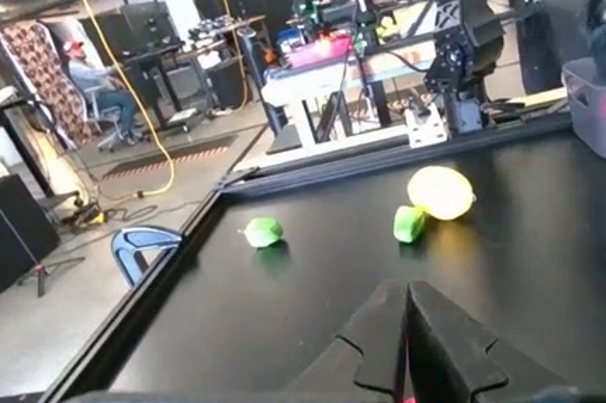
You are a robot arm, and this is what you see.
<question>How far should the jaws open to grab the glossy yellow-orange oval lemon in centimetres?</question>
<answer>6.1 cm.</answer>
